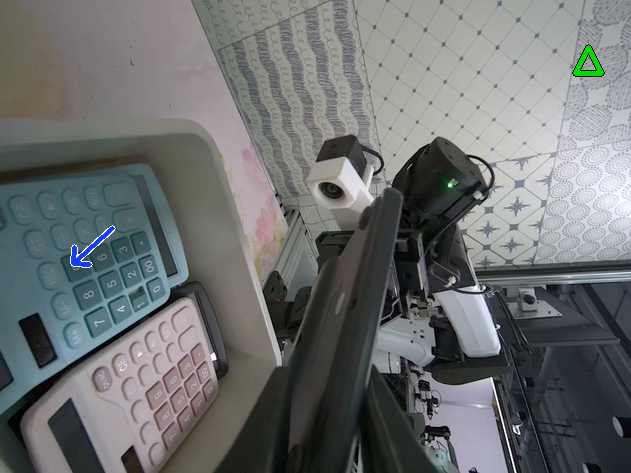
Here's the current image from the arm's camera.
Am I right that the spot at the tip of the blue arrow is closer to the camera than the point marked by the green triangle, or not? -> Yes.
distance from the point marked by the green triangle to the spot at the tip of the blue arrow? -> ~73.8 centimeters.
